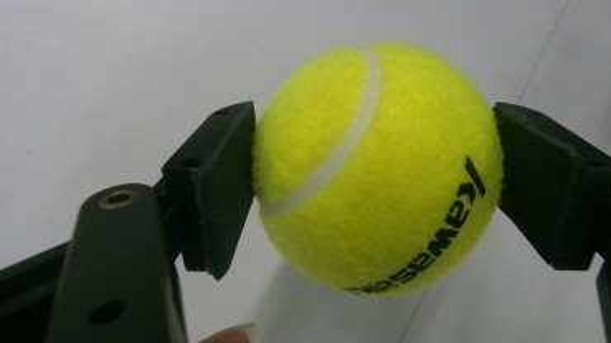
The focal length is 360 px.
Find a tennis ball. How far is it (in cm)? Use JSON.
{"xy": [377, 155], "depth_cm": 7.8}
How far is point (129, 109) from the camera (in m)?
0.180
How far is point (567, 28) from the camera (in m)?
0.240
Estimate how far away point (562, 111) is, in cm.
21.2
